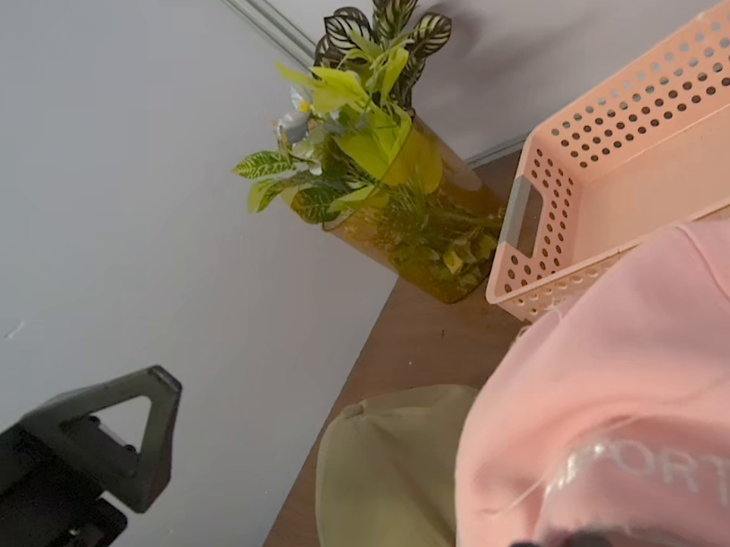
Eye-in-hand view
How far does point <488, 140> lie from the point of view of this shot?
=> 78.6 centimeters
What distance is point <728, 72> from the camera at?
=> 39.2 centimeters
please estimate depth for point <336, 409>
=> 78.1 centimeters
Estimate the distance between the camera and point <319, 295>.
=> 84.1 centimeters
which is nearer, point <296, 58> or point <2, 0>
=> point <2, 0>
Estimate the camera's range to point <445, 257>.
=> 62.7 centimeters
If I drew a straight line from point <319, 295> to point <336, 409>, how long would it be?
=> 15.6 centimeters
